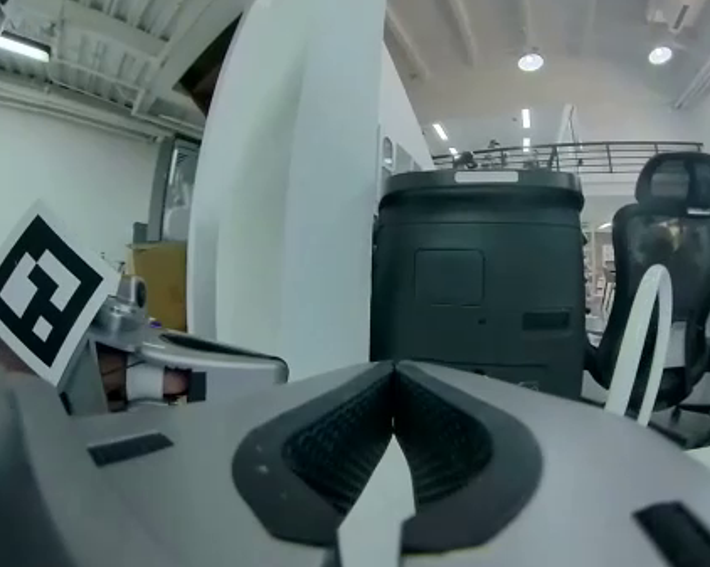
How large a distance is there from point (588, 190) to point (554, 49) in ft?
9.947

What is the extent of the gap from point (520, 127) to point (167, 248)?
6.384 m

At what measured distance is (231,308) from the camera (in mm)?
457

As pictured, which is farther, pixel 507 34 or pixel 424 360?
pixel 507 34

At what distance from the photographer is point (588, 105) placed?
3.013m

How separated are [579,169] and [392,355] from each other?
577.7 cm

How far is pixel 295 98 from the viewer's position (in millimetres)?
343

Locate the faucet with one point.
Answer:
(641, 337)

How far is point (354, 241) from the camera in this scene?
0.504 metres

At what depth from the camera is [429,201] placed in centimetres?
52.5

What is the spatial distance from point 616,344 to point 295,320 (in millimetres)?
981

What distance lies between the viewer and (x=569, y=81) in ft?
9.927

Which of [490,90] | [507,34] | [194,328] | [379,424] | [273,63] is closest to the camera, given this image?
[379,424]

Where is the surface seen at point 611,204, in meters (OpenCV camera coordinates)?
(4.985, -1.356, 3.307)

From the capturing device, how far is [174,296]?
1203mm

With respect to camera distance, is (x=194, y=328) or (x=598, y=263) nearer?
(x=194, y=328)

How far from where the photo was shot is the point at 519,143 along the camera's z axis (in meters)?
4.428

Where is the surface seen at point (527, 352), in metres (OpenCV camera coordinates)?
(0.366, 0.164, 0.478)
